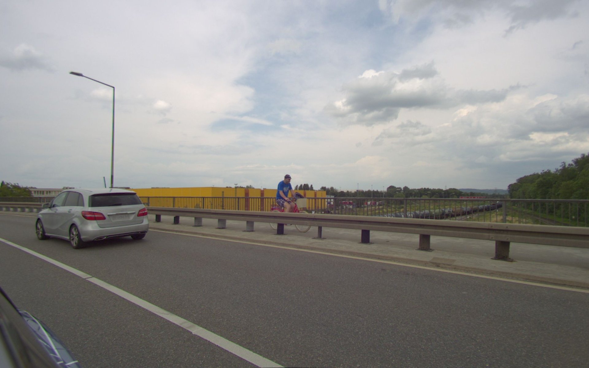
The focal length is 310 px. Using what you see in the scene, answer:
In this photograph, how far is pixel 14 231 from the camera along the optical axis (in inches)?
465

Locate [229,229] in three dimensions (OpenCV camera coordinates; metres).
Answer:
(-2.01, 1.48, 10.10)

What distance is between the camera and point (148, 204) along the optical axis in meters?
7.73

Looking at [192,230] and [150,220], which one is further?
[192,230]

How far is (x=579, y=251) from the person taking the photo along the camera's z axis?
581 cm

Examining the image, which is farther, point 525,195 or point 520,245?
point 525,195

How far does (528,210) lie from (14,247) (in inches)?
516

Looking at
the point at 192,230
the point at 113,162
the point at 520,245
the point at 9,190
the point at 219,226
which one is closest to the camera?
the point at 520,245

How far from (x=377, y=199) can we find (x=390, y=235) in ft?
6.68

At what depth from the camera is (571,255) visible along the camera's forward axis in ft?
17.6

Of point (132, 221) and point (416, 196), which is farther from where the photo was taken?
point (416, 196)

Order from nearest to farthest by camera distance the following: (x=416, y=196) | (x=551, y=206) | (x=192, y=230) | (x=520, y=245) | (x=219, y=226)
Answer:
(x=520, y=245), (x=551, y=206), (x=416, y=196), (x=192, y=230), (x=219, y=226)

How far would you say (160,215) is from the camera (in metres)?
7.97

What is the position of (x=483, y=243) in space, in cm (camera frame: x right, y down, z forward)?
(423, 129, 667)

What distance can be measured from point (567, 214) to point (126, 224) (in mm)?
10259

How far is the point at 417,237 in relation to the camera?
763 centimetres

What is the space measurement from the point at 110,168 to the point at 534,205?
2258cm

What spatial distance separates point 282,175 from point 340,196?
7.35ft

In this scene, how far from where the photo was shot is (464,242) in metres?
6.88

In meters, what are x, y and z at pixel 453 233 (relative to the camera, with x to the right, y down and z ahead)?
(3.07, 0.93, 5.75)

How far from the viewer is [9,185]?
68.6 metres

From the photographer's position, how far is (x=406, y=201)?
362 inches

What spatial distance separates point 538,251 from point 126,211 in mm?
8790
